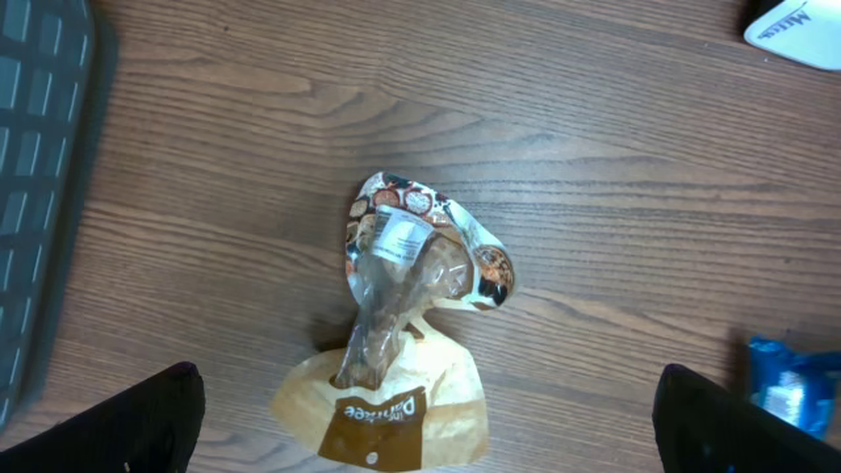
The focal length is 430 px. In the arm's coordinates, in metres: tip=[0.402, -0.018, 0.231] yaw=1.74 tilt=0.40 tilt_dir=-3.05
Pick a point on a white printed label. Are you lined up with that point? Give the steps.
White printed label: pixel (401, 231)
Spot straight below the gripper: (411, 272)
Gap right in the picture ≈ -0.007 m
Gap up in the picture ≈ 0.026 m
Picture right, in the arm's axes = (cos(yaw), sin(yaw)) = (cos(1.74), sin(1.74)) = (-0.168, 0.986)
Picture up, in the arm's axes = (-sin(yaw), cos(yaw)) = (-0.986, -0.168)
Move = gap right × picture right + gap up × picture up = -0.007 × (-0.168, 0.986) + 0.026 × (-0.986, -0.168) = (-0.024, -0.011) m
Goal = tip + move = (0.402, -0.018) + (-0.024, -0.011) = (0.378, -0.029) m
Length of the move = √((-0.024)² + (-0.011)²) = 0.026 m
Lined up (within 0.02 m)? 0.026 ≥ 0.02, so no
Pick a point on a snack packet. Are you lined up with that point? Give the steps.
Snack packet: pixel (377, 402)
Spot straight below the gripper: (411, 272)
Gap right in the picture ≈ -0.022 m
Gap up in the picture ≈ -0.090 m
Picture right, in the arm's axes = (cos(yaw), sin(yaw)) = (cos(1.74), sin(1.74)) = (-0.168, 0.986)
Picture up, in the arm's axes = (-sin(yaw), cos(yaw)) = (-0.986, -0.168)
Move = gap right × picture right + gap up × picture up = -0.022 × (-0.168, 0.986) + (-0.090) × (-0.986, -0.168) = (0.092, -0.007) m
Goal = tip + move = (0.402, -0.018) + (0.092, -0.007) = (0.494, -0.025) m
Length of the move = √(0.092² + (-0.007)²) = 0.092 m
Lined up (within 0.02 m)? 0.092 ≥ 0.02, so no
